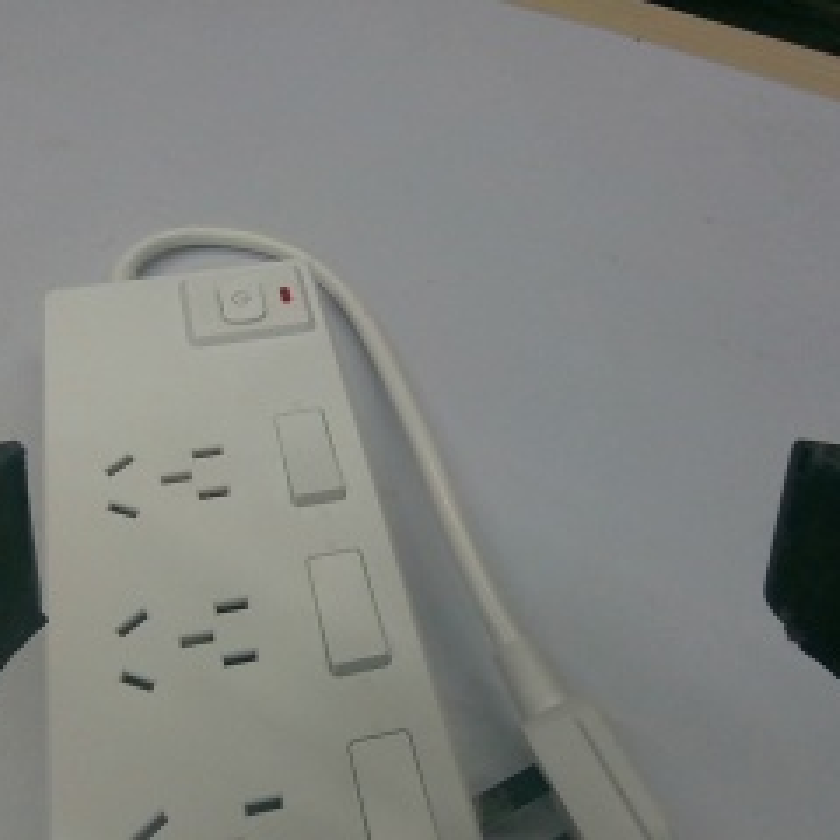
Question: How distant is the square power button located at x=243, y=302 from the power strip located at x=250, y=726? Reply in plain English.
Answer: In the real scene, the power strip located at x=250, y=726 and the square power button located at x=243, y=302 are separated by 4.9 inches, point to point.

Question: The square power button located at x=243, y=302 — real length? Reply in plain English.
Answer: The span of the square power button located at x=243, y=302 along its longest direction is 1.4 inches.

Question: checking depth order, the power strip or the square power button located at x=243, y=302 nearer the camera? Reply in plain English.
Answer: Looking at the power strip and the square power button located at x=243, y=302, what sits nearer the lens is the power strip.

